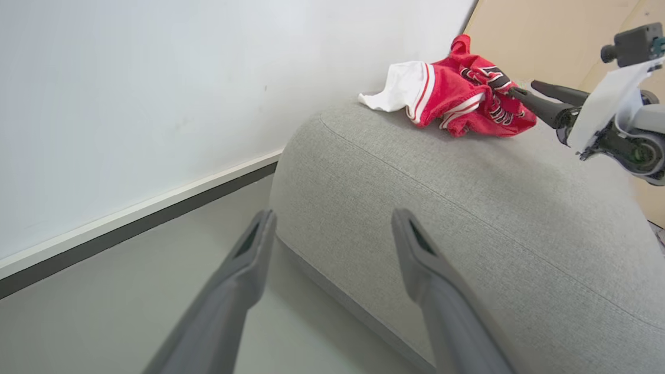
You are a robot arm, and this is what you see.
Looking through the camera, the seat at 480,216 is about 335mm away.
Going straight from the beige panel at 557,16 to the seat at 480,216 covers 1391mm.
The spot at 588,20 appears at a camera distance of 1155mm.
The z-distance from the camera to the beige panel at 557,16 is 1204mm.
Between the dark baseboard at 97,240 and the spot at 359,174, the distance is 473mm.
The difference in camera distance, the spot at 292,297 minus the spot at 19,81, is 236mm.
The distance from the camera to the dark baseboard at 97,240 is 483mm.
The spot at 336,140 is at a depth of 404mm.
